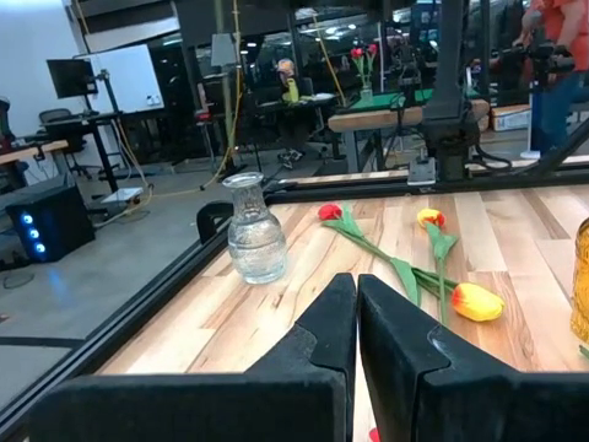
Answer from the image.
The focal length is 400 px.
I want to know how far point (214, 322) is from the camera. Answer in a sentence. It's 45 centimetres away.
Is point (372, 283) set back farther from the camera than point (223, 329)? No.
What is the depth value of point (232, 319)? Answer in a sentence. That's 45 centimetres.
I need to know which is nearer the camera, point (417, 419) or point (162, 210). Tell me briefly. Closer: point (417, 419)
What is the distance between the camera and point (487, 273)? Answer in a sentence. It's 44 centimetres away.
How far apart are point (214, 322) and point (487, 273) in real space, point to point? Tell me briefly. Roughly 31 centimetres in a straight line.
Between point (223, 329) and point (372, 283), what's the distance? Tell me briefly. Somewhere around 36 centimetres.
